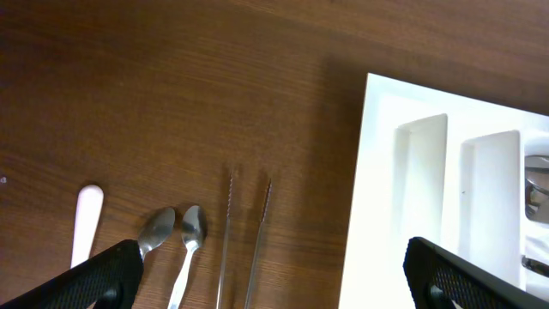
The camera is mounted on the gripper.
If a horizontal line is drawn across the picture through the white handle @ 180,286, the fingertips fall above it.
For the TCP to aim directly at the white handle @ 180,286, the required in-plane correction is 9.1 centimetres to the left and 15.9 centimetres down.
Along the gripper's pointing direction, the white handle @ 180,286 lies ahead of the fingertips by 11.3 centimetres.
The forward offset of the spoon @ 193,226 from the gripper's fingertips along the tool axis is 14.6 centimetres.
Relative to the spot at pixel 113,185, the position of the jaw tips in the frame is lower.
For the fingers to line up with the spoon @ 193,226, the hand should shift 8.1 centimetres to the left.
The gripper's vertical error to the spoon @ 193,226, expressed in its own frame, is 11.3 centimetres down.
